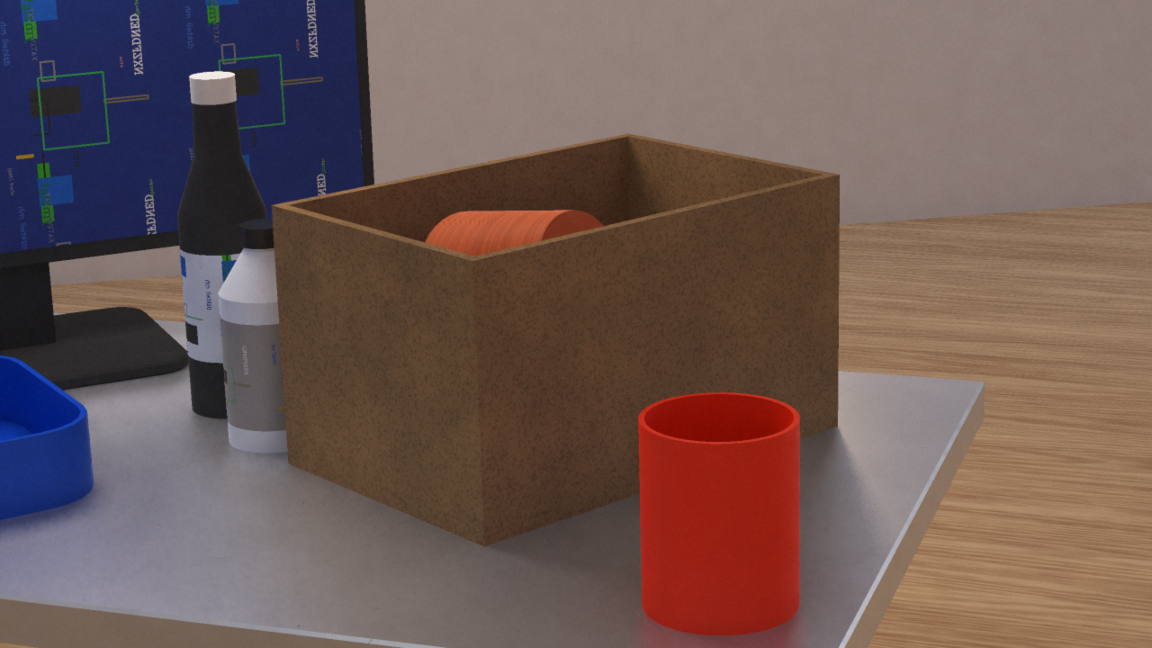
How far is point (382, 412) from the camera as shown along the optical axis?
1.34 m

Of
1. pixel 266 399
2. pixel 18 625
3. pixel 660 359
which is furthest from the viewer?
pixel 266 399

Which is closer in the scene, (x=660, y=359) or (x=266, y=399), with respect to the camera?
(x=660, y=359)

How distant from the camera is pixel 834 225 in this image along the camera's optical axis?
4.706ft

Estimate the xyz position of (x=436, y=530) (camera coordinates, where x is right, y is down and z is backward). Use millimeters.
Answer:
(-82, 121, -1314)

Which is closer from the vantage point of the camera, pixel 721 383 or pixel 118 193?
pixel 721 383

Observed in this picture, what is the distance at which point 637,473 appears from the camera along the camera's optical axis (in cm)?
135.9

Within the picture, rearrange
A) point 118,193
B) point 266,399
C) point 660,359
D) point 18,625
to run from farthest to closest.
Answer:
point 118,193 > point 266,399 > point 660,359 > point 18,625

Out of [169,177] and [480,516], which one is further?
[169,177]

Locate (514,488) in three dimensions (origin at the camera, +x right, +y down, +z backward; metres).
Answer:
(-0.036, 0.095, -1.294)

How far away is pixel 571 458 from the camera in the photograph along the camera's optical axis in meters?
1.32

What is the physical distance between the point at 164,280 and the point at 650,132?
99.8cm

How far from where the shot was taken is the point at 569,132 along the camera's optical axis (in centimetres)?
441.9

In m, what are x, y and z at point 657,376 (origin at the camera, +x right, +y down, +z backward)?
(0.049, 0.032, -1.354)

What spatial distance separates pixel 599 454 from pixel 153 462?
0.31 meters

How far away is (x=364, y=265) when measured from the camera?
132.2cm

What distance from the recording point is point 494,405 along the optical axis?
127.1 centimetres

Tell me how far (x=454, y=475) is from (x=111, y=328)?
0.51 meters

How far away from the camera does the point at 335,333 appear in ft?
4.46

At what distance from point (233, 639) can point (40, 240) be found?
0.55 metres

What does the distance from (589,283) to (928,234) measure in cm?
327.3

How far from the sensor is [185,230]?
4.909 feet

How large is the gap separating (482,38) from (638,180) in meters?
2.81
